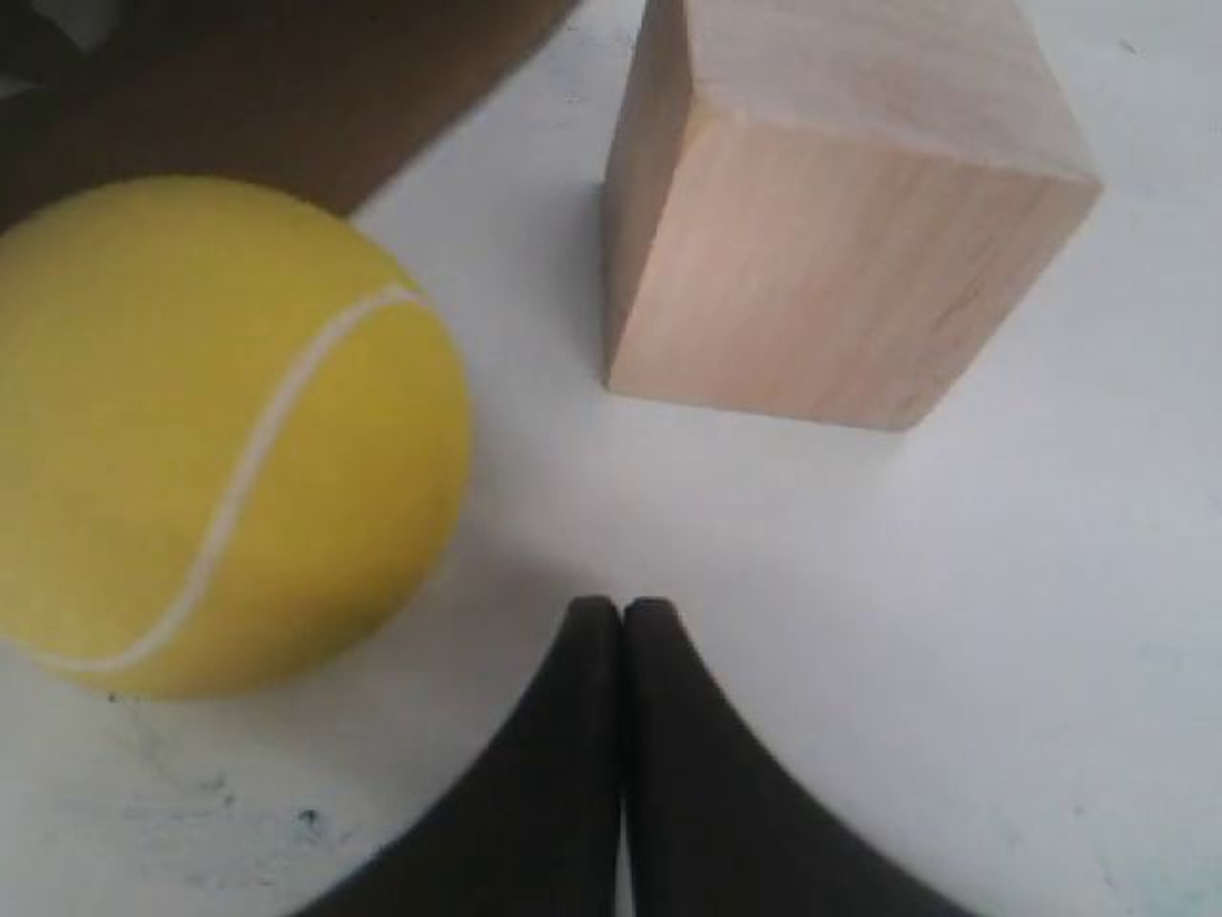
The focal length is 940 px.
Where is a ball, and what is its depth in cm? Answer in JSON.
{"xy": [235, 411], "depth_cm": 9.7}
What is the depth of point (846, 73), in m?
0.135
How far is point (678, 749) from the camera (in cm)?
8.1
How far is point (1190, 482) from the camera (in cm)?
18.8
